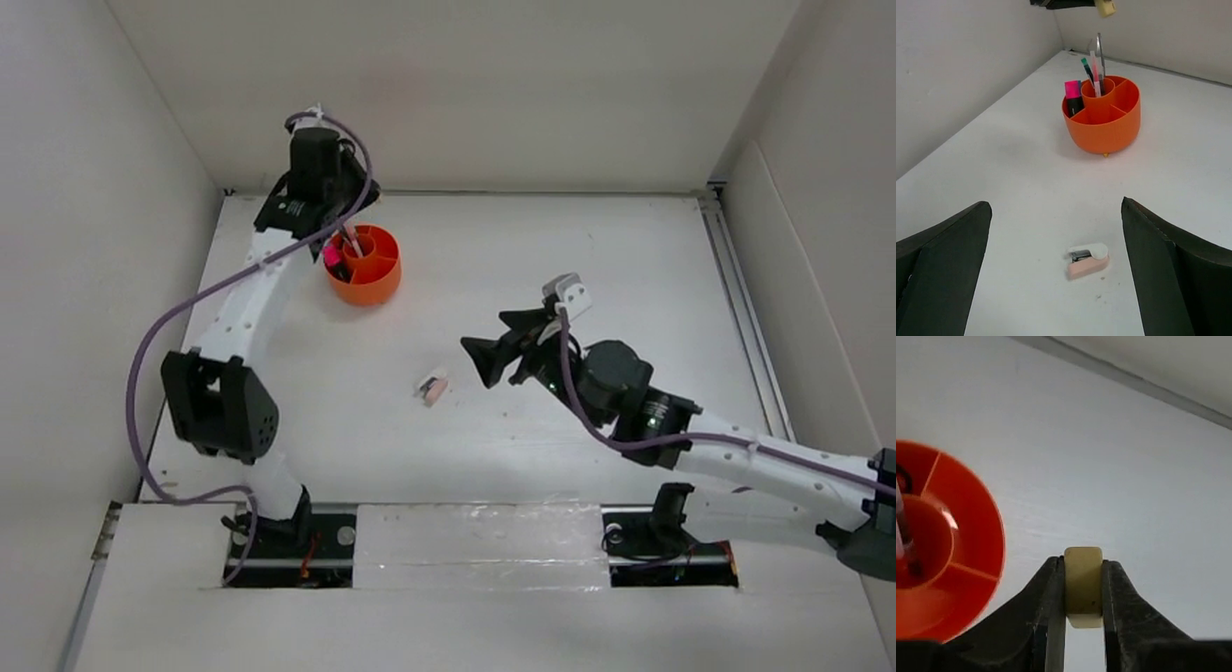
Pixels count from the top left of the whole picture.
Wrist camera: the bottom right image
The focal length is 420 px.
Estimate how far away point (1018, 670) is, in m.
0.058
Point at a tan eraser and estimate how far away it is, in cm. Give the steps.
Pixel: (1083, 583)
Edge pixels: (1083, 547), (1083, 628)
Span in the image = 628 - 547 = 81 px
Real span ~ 2.7 cm
Distance from the camera = focal length * real span / span in the image = 420 * 2.7 / 81 = 14.0 cm
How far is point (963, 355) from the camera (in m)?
0.414
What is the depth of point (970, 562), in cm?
32.2
